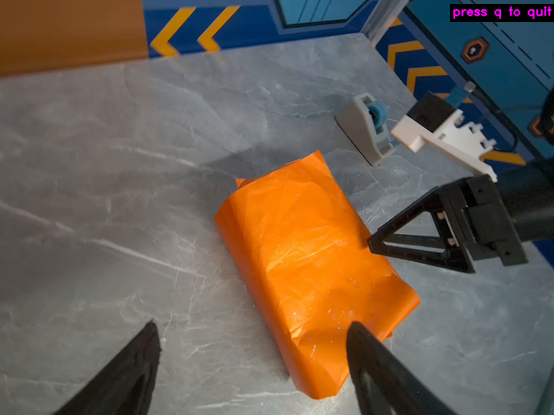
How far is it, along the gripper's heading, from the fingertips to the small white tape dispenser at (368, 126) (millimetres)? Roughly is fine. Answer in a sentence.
The forward distance from the fingertips along the gripper's axis to the small white tape dispenser at (368, 126) is 353 mm.
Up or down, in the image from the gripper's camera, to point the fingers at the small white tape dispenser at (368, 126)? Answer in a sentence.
To line up on the small white tape dispenser at (368, 126), the camera view shows the gripper should go up.
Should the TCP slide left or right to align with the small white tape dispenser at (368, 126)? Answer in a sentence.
To line up with the small white tape dispenser at (368, 126), the gripper must shift right.
